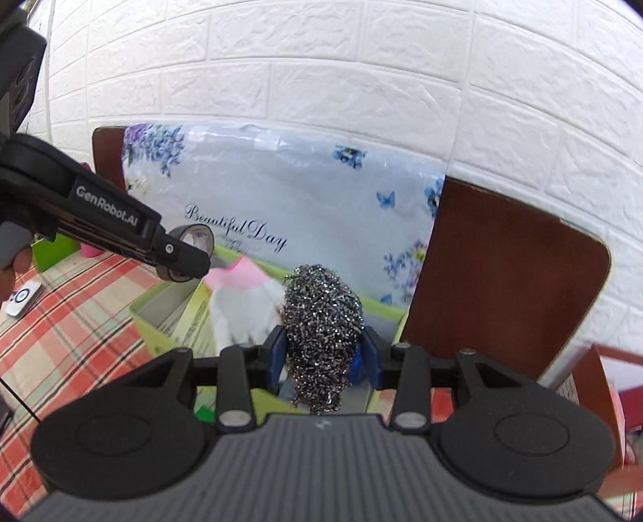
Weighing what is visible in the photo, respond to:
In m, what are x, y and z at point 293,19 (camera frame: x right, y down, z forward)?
(-0.029, -0.247, 0.233)

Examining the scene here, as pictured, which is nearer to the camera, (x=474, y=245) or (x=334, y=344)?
(x=334, y=344)

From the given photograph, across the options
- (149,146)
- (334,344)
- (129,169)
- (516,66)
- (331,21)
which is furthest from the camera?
(129,169)

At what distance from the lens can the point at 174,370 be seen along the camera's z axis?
0.07m

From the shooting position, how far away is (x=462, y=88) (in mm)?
212

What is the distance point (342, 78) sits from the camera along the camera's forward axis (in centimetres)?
25.1

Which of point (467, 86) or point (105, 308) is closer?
point (467, 86)

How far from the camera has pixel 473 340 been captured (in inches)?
11.96

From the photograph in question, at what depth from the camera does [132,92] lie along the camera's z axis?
35.7 cm

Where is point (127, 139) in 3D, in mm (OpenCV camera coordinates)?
(-315, -195, 382)

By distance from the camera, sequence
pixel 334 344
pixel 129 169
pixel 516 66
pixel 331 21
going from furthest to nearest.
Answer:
pixel 129 169 → pixel 331 21 → pixel 516 66 → pixel 334 344

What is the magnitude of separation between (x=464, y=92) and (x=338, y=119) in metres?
0.12

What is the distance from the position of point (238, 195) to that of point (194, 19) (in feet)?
0.83

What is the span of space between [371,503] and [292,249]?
1.036 feet

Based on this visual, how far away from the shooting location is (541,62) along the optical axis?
0.16 m

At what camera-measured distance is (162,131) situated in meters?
0.35

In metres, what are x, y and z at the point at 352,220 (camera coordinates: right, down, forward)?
(0.030, -0.039, 0.296)

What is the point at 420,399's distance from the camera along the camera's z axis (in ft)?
0.21

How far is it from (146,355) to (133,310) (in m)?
0.08

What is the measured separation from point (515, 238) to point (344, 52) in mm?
240

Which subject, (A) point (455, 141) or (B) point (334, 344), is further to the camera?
(A) point (455, 141)

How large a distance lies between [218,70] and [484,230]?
345mm

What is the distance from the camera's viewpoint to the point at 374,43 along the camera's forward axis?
22.1 cm
